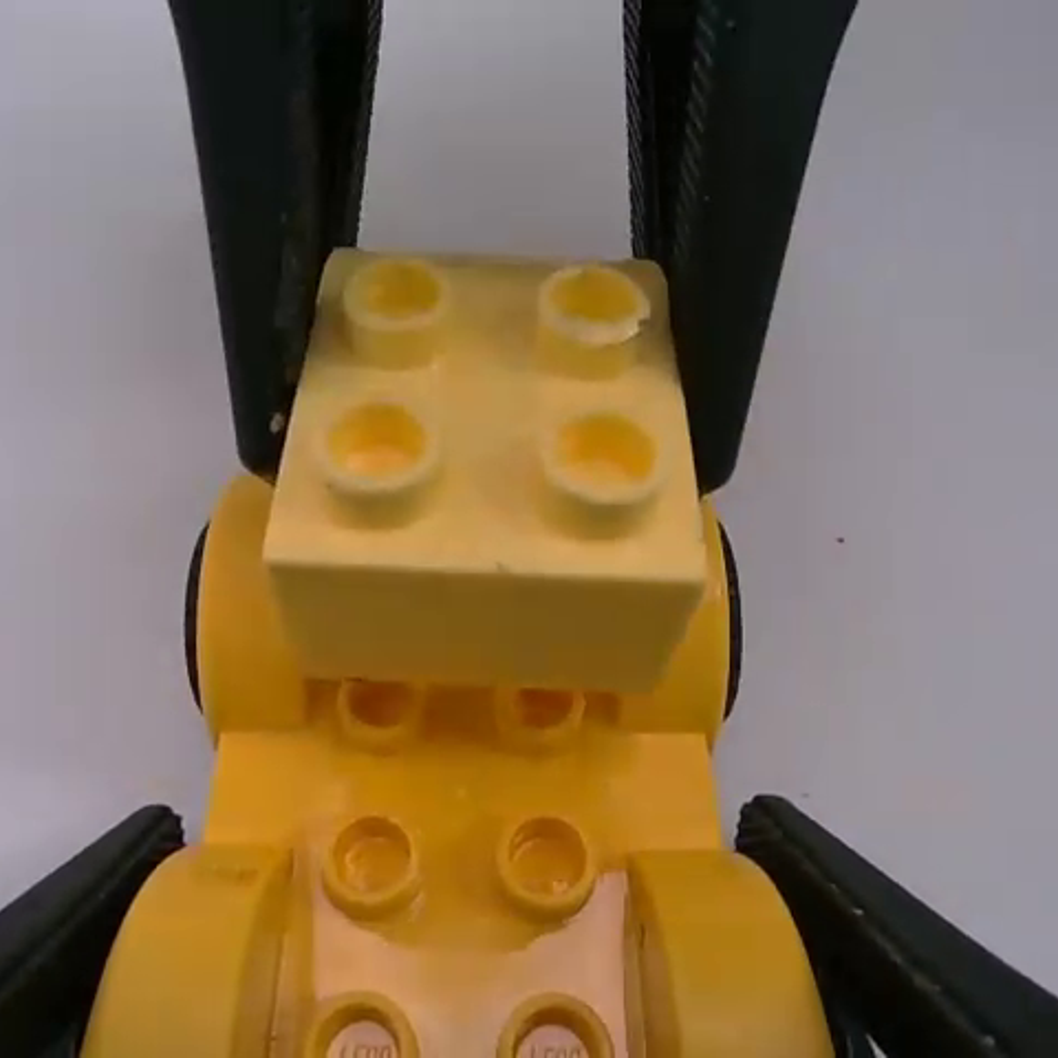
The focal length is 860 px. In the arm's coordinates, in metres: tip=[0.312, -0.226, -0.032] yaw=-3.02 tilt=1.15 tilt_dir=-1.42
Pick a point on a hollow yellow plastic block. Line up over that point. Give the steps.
Hollow yellow plastic block: pixel (486, 519)
Spot straight below the gripper: (461, 849)
Error right in the picture ≈ 0.005 m
Error up in the picture ≈ 0.010 m
Picture right, in the arm's axes = (cos(yaw), sin(yaw)) = (cos(-3.02), sin(-3.02)) = (-0.993, -0.121)
Picture up, in the arm's axes = (-sin(yaw), cos(yaw)) = (0.121, -0.993)
Move = error right × picture right + error up × picture up = 0.005 × (-0.993, -0.121) + 0.010 × (0.121, -0.993) = (-0.004, -0.011) m
New position = tip + move = (0.312, -0.226) + (-0.004, -0.011) = (0.308, -0.237) m
Distance to move = √((-0.004)² + (-0.011)²) = 0.012 m
Already lined up (within 0.02 m)? 0.012 < 0.02, so yes
